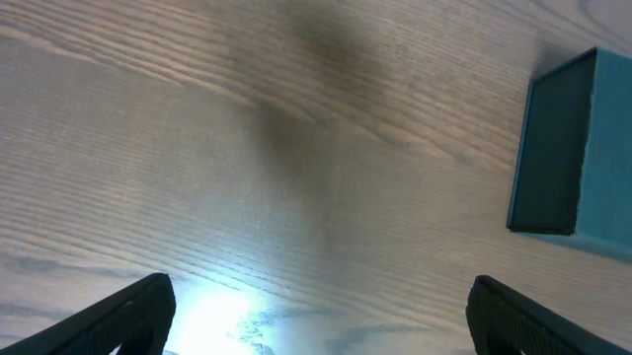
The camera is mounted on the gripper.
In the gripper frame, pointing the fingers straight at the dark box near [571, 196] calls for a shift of 0.232 m to the right and 0.071 m down.
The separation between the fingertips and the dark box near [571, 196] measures 0.304 m.
